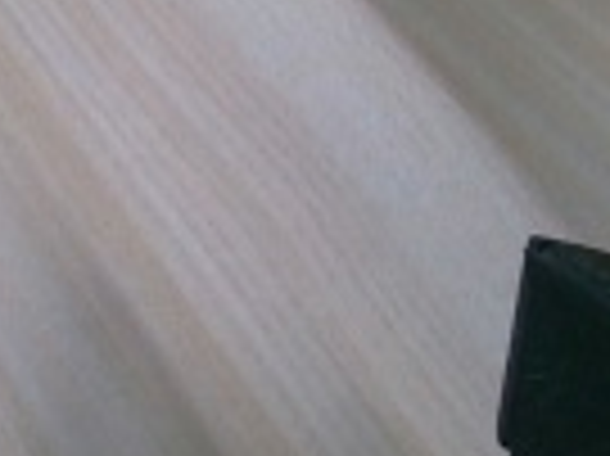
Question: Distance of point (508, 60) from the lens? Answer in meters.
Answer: 0.159 m or so.

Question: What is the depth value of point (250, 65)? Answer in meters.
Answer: Around 0.158 m.

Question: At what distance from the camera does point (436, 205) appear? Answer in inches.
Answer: Depth: 5.9 in.

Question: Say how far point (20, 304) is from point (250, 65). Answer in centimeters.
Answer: They're about 5.2 cm apart.

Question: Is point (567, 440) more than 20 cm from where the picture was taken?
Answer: No

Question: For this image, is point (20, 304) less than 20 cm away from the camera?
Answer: Yes

